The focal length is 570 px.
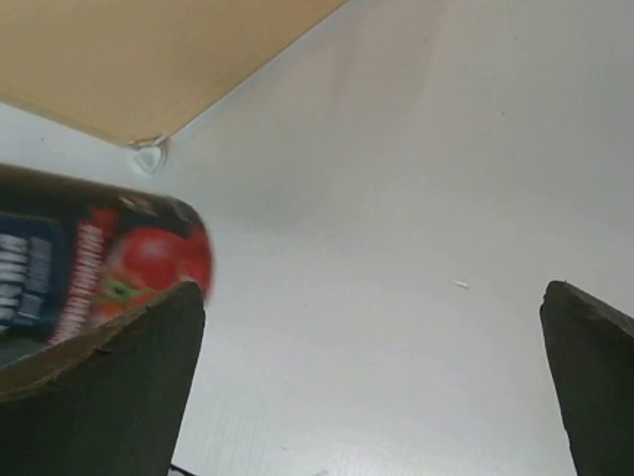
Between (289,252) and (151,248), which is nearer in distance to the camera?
(151,248)

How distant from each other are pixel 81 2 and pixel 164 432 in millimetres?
322

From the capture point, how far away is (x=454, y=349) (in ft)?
1.143

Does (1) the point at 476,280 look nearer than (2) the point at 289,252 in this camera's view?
Yes

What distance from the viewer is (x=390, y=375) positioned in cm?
36.8

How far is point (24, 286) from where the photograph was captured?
20.0 cm

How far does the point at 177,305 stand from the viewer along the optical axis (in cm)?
13.5

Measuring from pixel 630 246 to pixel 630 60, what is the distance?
4.48 inches

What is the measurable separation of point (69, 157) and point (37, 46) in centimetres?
22.1

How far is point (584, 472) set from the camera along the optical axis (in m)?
0.115

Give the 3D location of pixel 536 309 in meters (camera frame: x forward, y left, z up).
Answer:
(0.326, -0.130, -0.042)

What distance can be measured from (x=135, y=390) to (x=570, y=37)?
1.117ft

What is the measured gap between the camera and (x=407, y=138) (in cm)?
39.3

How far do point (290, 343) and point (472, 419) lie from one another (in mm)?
139

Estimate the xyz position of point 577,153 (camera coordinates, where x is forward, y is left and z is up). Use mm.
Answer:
(329, -157, 51)

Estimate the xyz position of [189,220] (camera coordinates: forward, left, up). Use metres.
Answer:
(0.267, 0.057, 0.008)

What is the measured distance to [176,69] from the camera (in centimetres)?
44.0

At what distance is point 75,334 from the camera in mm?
215

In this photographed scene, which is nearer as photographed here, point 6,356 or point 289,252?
point 6,356

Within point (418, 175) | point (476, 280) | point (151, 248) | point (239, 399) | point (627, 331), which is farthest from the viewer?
point (239, 399)

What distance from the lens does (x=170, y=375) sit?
0.129 metres

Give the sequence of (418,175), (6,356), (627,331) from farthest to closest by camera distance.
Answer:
1. (418,175)
2. (6,356)
3. (627,331)

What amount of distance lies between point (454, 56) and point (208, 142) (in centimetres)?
21.8
